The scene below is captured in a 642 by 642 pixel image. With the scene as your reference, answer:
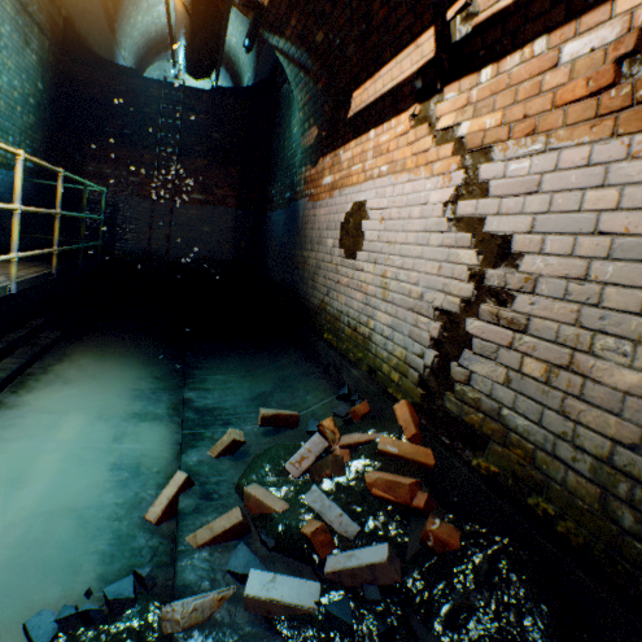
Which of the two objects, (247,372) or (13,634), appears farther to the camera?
(247,372)

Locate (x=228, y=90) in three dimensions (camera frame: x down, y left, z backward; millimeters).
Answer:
(-5513, 2206, -9300)

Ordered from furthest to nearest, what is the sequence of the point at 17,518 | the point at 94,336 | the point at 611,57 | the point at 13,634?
the point at 94,336, the point at 17,518, the point at 13,634, the point at 611,57

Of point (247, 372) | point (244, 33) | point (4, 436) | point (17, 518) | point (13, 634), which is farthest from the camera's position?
point (244, 33)

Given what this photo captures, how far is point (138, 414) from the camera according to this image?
147 inches

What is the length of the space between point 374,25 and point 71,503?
163 inches

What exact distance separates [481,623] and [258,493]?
1.21 meters

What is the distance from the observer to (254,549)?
222cm

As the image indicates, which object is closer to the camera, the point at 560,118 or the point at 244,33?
the point at 560,118

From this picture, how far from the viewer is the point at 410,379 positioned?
2951mm

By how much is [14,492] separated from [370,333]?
2.71 metres

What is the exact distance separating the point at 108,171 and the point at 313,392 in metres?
8.10

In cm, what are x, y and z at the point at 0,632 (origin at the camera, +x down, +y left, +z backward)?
(127, 132, -171)

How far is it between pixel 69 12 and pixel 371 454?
10.8 meters

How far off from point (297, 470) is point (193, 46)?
410 cm

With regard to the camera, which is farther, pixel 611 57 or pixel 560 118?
pixel 560 118

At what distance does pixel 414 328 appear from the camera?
9.59 feet

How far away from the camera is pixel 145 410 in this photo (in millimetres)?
3836

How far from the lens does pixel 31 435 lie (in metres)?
3.11

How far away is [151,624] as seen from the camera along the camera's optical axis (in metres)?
1.78

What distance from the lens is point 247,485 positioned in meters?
2.64

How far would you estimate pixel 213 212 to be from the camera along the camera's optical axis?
32.2 feet

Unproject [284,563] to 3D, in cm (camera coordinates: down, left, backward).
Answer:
(118, 19, -214)
